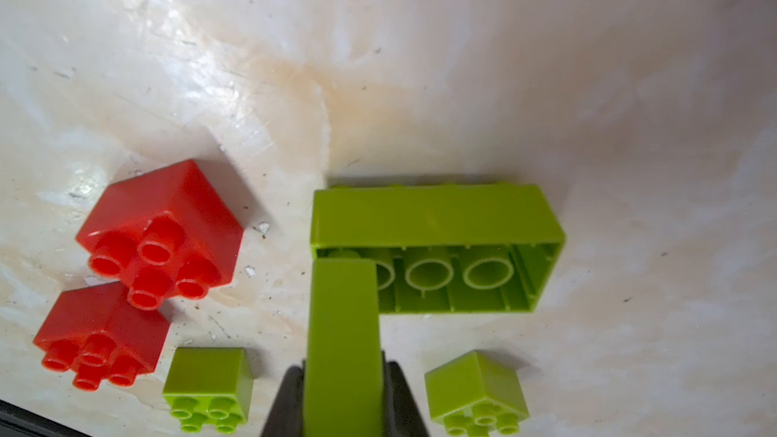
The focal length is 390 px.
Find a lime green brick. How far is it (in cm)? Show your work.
Position in the image: (462, 247)
Opposite edges: (313, 251), (562, 246)
Apparent size = √((562 − 313)² + (251 − 246)²) = 249 px
True size ≈ 6.5 cm
Depth = focal length × true size / apparent size = 390 × 6.5 / 249 = 10.2 cm
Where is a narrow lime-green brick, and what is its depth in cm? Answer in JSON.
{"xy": [477, 403], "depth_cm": 16.7}
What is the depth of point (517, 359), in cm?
18.2
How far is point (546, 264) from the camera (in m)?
0.10
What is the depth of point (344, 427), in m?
0.07
